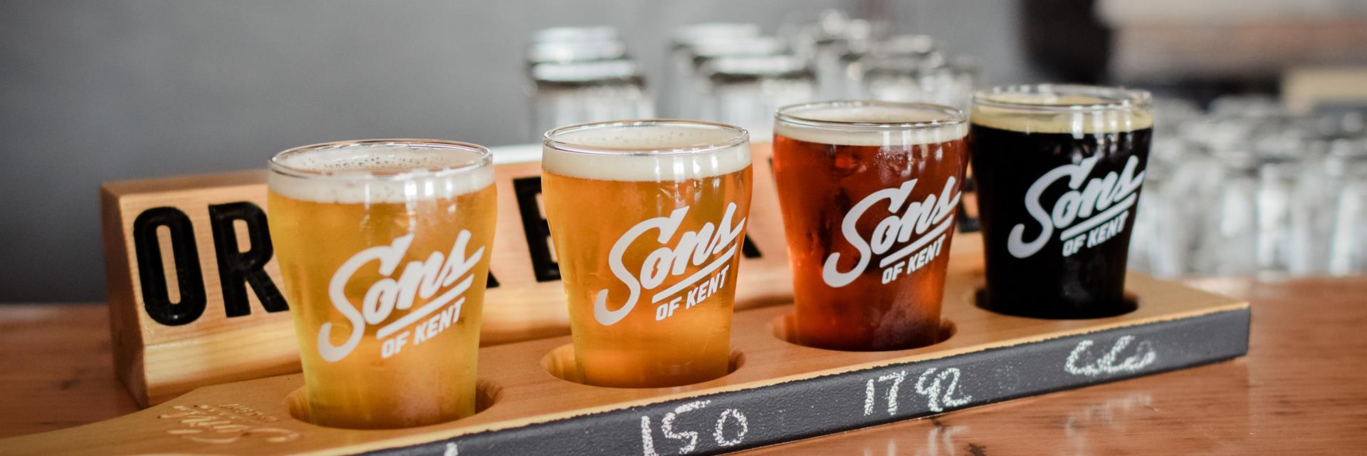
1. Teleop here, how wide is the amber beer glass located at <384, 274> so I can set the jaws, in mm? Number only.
64
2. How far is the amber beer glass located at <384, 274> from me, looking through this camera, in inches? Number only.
19.1
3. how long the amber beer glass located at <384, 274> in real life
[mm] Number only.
90
